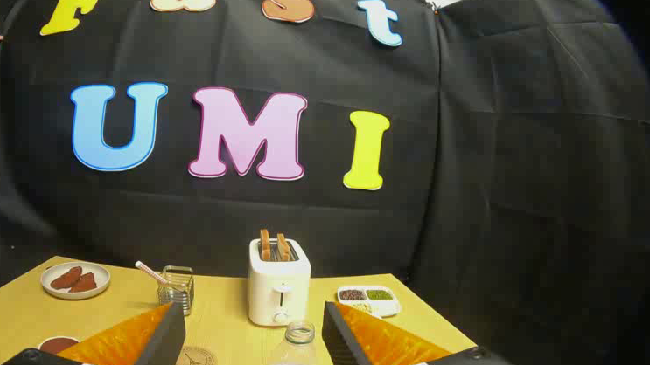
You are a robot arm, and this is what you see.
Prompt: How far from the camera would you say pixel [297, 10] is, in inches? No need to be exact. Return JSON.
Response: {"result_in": 34}

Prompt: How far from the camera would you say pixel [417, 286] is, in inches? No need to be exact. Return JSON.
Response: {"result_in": 42}

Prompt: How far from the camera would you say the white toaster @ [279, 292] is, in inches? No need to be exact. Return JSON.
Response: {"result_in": 20}

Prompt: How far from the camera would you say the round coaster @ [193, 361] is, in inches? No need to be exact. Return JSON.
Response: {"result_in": 14}

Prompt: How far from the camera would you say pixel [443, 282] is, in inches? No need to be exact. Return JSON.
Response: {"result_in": 40}

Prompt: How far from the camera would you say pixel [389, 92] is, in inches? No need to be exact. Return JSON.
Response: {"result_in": 40}

